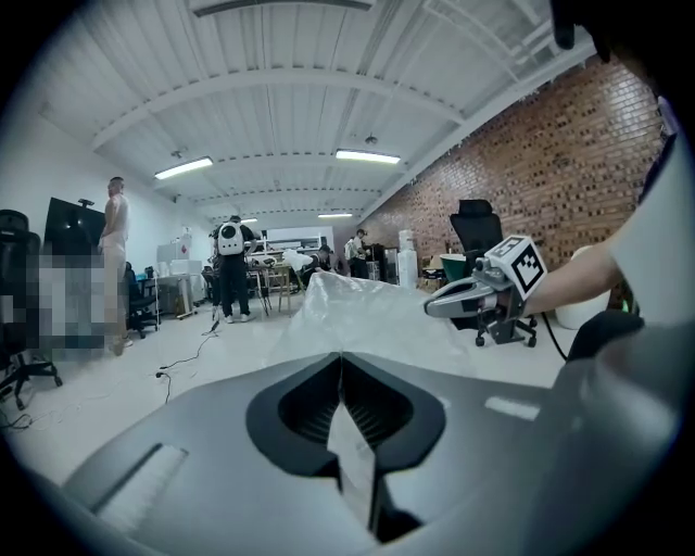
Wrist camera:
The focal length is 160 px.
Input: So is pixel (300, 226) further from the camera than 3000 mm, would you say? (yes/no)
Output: yes
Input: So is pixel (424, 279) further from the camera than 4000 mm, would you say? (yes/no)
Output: no
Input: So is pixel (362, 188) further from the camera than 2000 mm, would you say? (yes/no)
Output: yes
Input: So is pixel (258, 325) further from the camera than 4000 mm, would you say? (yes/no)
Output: no
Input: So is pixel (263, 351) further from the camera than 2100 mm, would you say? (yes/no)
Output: no
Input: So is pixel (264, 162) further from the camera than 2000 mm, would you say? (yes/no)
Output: yes
